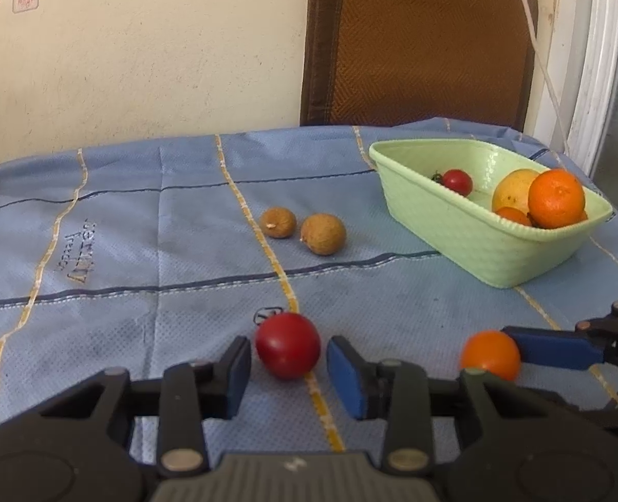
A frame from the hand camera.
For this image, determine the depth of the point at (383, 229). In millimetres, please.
291 millimetres.
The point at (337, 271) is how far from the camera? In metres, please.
0.239 metres.
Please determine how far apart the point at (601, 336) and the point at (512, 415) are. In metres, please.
0.101 metres.
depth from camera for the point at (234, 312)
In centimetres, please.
19.8 centimetres.
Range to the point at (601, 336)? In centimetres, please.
13.3 centimetres.
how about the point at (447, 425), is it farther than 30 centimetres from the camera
No.
